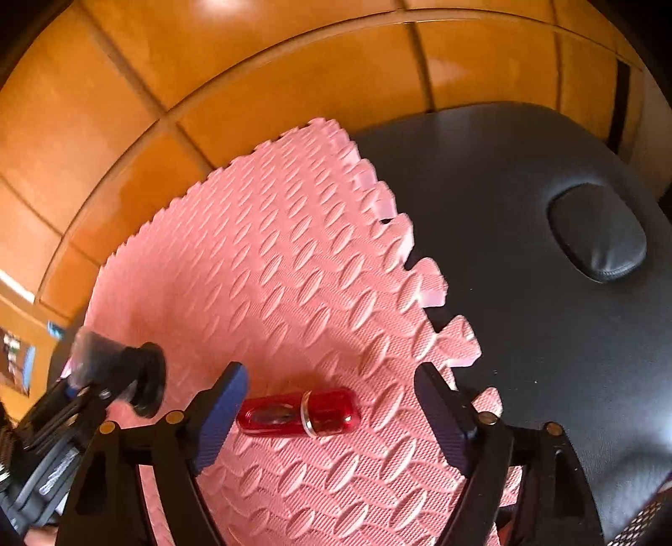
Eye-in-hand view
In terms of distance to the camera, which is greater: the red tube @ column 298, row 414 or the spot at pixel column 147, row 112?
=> It would be the spot at pixel column 147, row 112.
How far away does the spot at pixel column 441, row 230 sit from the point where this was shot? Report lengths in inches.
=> The spot at pixel column 441, row 230 sits about 7.0 in away.
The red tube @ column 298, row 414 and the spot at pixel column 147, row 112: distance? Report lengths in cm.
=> ~43.4 cm
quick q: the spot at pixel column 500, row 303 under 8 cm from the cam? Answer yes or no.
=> No
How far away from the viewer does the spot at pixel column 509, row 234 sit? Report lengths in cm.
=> Roughly 17.2 cm from the viewpoint.
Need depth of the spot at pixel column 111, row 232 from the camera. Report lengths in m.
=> The spot at pixel column 111, row 232 sits about 0.380 m away.
